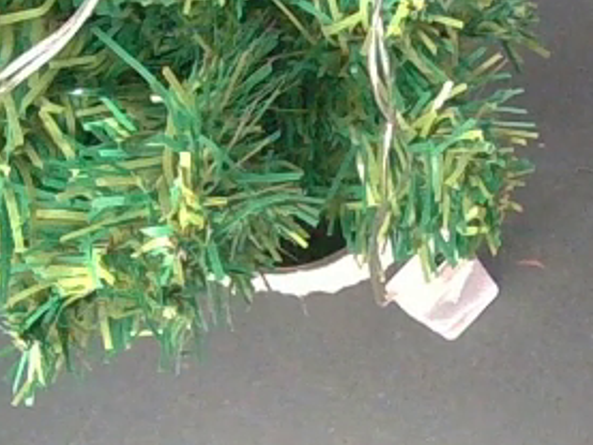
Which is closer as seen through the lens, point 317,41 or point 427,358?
point 317,41

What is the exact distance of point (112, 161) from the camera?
16.9cm

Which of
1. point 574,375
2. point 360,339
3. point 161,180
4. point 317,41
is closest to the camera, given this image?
point 161,180

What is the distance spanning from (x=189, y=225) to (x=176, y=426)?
0.859ft

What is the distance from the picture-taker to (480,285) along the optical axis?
1.112ft

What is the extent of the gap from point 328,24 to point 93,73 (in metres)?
0.05

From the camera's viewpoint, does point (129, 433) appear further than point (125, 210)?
Yes

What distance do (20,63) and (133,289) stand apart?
0.06 meters

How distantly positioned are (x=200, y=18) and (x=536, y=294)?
0.23m

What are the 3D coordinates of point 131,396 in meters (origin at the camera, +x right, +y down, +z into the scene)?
(-0.076, 0.082, 0.410)

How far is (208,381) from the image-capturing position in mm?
399

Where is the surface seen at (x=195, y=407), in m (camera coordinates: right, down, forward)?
(-0.045, 0.086, 0.399)

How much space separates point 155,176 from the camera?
16.6cm

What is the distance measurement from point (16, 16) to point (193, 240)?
0.05 m

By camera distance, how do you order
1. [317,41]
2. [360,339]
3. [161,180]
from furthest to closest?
1. [360,339]
2. [317,41]
3. [161,180]

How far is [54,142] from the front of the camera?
17.2 centimetres

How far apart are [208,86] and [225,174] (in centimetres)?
1.9

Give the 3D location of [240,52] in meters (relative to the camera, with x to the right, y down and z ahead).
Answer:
(-0.011, -0.036, 0.182)

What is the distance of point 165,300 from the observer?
20.2 centimetres

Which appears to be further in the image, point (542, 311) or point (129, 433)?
point (129, 433)

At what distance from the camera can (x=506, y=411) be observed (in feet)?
1.16

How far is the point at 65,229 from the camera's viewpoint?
17.8cm

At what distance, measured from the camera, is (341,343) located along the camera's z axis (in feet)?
1.26
